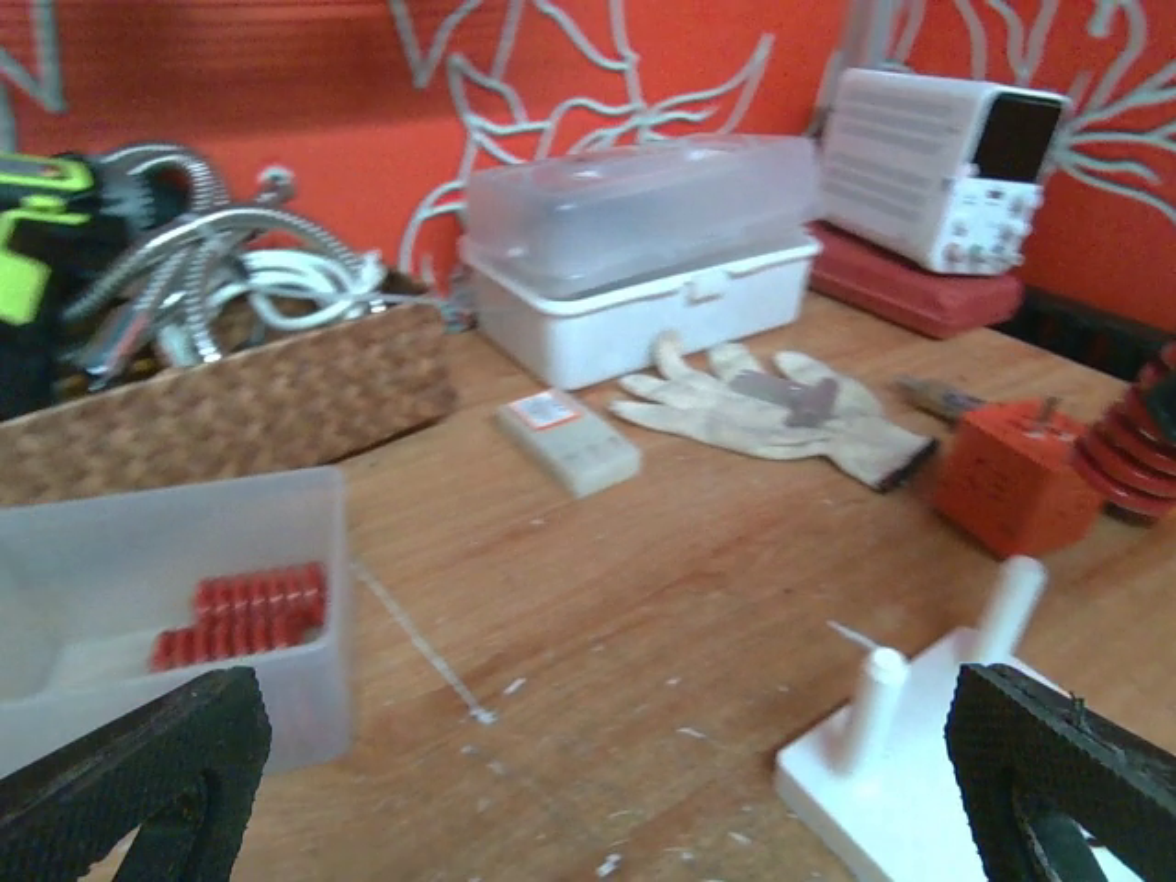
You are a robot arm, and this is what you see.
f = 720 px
Query: Would you mind estimating how wide the orange cube is (mm)?
Result: 80 mm
Query: Which of the orange cube or the white box at (585, 340) is the shorter distance from the camera?
Result: the orange cube
Query: The wicker basket or the large red spring at (1125, 454): which one is farther away from the camera?
Result: the wicker basket
